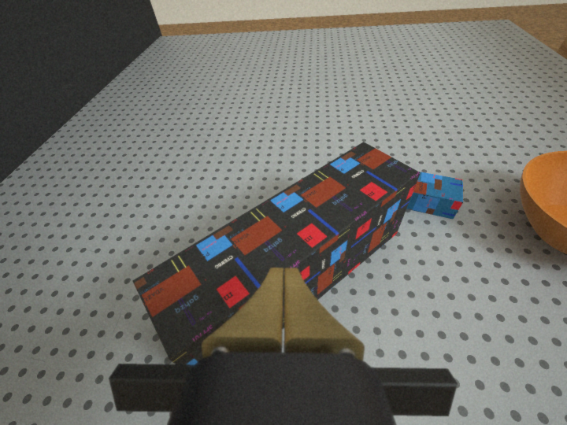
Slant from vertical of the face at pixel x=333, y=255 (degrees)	0 deg
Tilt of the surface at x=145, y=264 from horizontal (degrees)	0 deg
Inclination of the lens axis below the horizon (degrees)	48 deg
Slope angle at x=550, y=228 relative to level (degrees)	65 deg
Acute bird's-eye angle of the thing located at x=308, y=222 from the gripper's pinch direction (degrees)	39 deg
